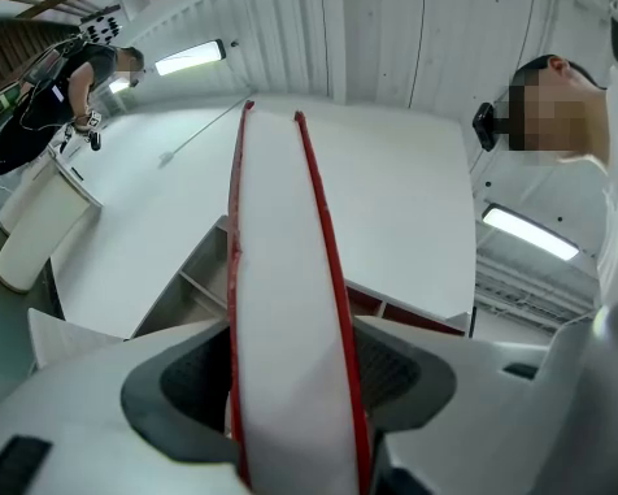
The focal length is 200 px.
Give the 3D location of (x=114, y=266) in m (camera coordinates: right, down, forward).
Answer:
(-1.063, 0.150, 0.801)

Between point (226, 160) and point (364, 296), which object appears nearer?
point (364, 296)

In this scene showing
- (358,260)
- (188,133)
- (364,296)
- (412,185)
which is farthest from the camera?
(188,133)

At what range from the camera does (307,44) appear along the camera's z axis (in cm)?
117.4

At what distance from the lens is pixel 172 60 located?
1.299 meters

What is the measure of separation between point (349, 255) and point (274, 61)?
6.652ft

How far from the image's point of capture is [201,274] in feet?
2.332

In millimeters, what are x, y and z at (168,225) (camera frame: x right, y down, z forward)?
(-768, -102, 911)

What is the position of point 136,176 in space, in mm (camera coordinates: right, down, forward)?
(-1440, -558, 1212)

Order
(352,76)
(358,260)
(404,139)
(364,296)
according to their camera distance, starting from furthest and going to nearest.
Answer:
1. (352,76)
2. (404,139)
3. (358,260)
4. (364,296)

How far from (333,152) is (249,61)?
164.0cm

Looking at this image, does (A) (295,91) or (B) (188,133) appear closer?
(B) (188,133)

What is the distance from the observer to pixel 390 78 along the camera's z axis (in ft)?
3.860

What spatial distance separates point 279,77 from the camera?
1.539 m

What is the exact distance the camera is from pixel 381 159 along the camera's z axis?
1.016m

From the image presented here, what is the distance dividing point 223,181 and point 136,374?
1165mm

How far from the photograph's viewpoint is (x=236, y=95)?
1832 mm

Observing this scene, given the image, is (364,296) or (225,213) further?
(225,213)

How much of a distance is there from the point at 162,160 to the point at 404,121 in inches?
76.86

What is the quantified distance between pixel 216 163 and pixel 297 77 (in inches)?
49.91

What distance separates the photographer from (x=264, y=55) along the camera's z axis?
1.367m

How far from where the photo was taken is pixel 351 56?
1.080 m

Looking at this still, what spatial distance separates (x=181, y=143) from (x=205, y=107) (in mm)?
867
